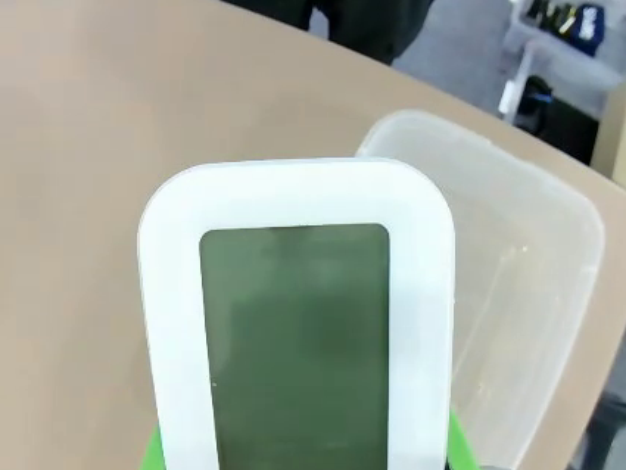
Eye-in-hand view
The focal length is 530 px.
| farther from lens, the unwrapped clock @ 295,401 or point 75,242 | point 75,242 |
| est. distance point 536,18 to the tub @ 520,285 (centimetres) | 131.9 |
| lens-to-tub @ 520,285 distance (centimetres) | 46.8 |
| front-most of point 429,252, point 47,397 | point 429,252 |
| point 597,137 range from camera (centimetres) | 133.9 |
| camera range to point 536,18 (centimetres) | 146.1 |
